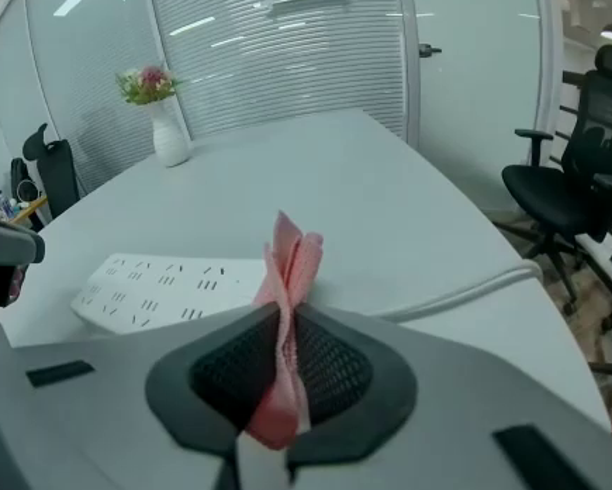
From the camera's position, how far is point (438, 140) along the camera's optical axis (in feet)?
3.443

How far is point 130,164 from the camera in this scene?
102.3 centimetres

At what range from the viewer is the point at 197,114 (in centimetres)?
82.8

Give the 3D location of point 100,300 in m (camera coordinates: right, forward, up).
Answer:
(-0.184, 0.147, -0.061)

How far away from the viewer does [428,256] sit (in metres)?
0.181

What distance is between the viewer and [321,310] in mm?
106

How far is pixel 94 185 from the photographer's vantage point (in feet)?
3.662

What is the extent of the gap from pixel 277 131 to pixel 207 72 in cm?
53.5

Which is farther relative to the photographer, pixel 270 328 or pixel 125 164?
pixel 125 164

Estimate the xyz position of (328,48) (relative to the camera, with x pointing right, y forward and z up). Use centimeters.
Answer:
(11.4, 66.7, 82.3)

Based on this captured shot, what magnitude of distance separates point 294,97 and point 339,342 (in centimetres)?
100.2

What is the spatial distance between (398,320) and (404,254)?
0.220ft

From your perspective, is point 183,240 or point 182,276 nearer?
point 182,276

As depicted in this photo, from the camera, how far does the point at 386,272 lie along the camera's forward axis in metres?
0.178

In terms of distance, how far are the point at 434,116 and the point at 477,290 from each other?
125.0 centimetres

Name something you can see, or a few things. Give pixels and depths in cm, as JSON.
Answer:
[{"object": "power strip", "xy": [166, 287], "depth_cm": 15.6}, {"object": "pink cloth", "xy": [284, 311], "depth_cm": 10.6}]

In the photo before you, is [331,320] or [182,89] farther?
[182,89]

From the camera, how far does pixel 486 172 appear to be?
1.137m
